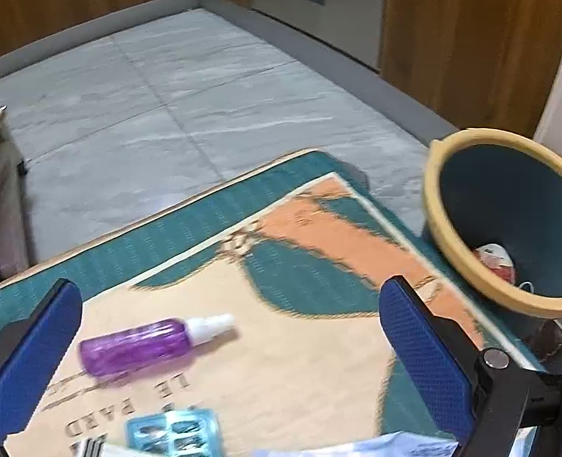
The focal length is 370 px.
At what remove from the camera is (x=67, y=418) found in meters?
0.24

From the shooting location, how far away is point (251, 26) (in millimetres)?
1201

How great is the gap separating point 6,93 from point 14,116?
240mm

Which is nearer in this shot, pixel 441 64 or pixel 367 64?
pixel 441 64

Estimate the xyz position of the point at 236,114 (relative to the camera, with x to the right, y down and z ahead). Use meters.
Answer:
(-0.109, -0.284, 0.891)

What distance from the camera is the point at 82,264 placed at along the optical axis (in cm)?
32.9

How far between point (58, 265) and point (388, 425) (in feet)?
1.09

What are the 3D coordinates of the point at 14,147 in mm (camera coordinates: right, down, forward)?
(-607, -172, 678)

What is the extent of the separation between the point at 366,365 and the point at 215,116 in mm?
759

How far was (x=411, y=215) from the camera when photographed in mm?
688

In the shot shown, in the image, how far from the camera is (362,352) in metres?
0.29

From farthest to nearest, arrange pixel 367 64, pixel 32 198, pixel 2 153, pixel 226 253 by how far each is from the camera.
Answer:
pixel 367 64
pixel 32 198
pixel 2 153
pixel 226 253

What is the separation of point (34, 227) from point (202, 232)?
20.56 inches

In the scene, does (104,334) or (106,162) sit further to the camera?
(106,162)

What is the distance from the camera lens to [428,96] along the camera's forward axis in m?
0.72

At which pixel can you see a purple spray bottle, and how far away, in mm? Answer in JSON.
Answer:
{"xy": [148, 344], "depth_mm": 261}

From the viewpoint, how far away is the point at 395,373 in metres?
0.27

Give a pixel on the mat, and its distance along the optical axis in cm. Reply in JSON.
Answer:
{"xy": [292, 268], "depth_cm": 33.7}

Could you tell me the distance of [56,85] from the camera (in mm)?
1039
